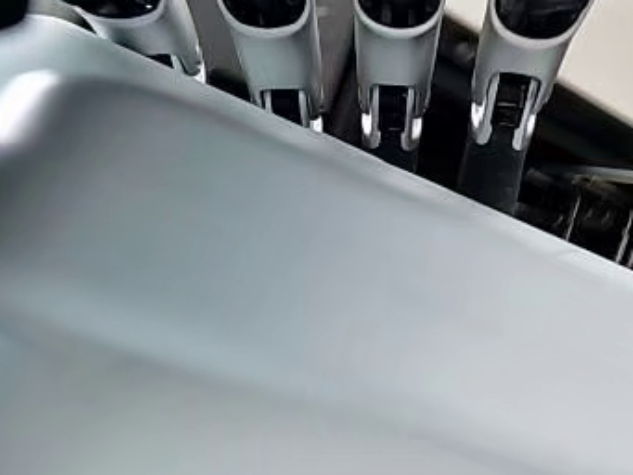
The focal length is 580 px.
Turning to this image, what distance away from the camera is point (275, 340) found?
0.255 feet

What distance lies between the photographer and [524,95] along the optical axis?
144mm

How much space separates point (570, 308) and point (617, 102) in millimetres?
393

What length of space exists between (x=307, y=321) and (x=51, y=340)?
0.029 m

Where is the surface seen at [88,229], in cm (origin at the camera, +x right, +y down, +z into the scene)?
(-2.8, -0.1, 7.7)

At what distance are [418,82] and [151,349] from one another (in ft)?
0.338

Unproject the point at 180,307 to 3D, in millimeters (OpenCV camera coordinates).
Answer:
(-16, 8, 74)

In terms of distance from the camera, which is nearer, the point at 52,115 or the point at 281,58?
the point at 52,115

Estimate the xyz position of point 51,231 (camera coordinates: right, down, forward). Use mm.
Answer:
(-31, -1, 76)

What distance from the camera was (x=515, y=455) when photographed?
0.272ft

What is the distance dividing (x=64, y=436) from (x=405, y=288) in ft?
0.154

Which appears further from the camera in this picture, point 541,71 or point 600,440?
point 541,71

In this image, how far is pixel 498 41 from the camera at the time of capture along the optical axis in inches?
4.84

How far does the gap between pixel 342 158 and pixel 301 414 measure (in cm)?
3.6

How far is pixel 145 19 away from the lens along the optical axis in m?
0.134

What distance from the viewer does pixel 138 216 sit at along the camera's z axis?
7.8 cm

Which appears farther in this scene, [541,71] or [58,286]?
[541,71]

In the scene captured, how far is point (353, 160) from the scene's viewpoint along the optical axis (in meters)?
0.089

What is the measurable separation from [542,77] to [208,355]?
0.108 m

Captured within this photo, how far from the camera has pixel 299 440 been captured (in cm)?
8.0

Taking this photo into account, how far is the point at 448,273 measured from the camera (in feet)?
0.291
